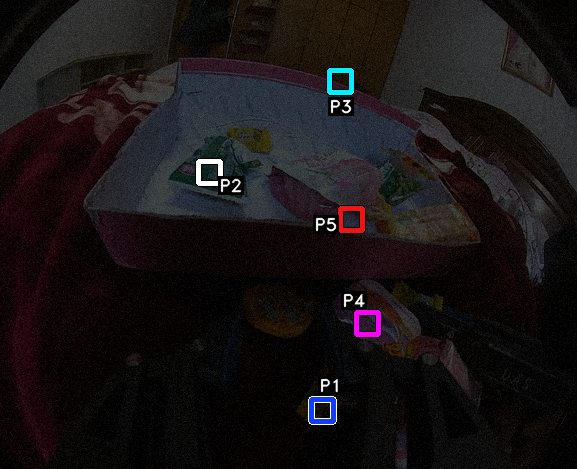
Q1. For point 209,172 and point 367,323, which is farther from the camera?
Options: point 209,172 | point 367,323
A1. point 209,172

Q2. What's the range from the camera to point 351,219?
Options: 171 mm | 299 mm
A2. 171 mm

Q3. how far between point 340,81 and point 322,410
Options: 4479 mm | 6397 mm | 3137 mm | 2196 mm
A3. 3137 mm

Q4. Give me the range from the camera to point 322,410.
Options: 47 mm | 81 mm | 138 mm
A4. 81 mm

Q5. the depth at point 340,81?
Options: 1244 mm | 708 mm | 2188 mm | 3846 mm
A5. 2188 mm

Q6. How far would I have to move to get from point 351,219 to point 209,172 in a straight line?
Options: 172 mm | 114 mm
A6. 114 mm

